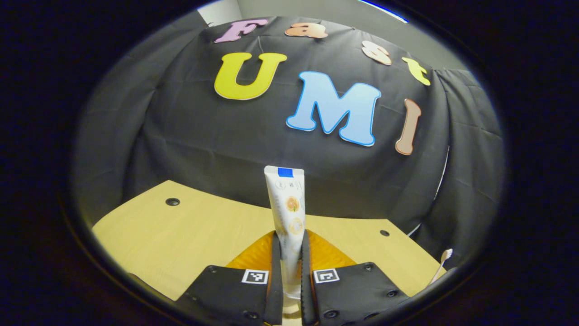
Is point (183, 116) less than 0.26 metres away from where the picture was taken? Write 1 for yes and 0 for no.
0
Point (346, 197) is how far from the camera? Give it in meters. Digits only.
0.627
What's the camera depth reading for point (336, 192)? Give it in meters. Digits only.
0.621
depth from camera for point (186, 155)
Give it in meters. Digits only.
0.561
In three-dimensional space, how far apart are point (183, 116) and point (386, 107)? Give it in meters. Digits only.
0.969
Check: point (392, 183) nearer than 0.3 metres to camera? Write 1 for yes and 0 for no.
0
What is the depth value of point (308, 63)? Give it in meters. Digits only.
0.479
How far from the camera would you say point (386, 107) is? Give it in meters. Digits only.
0.520
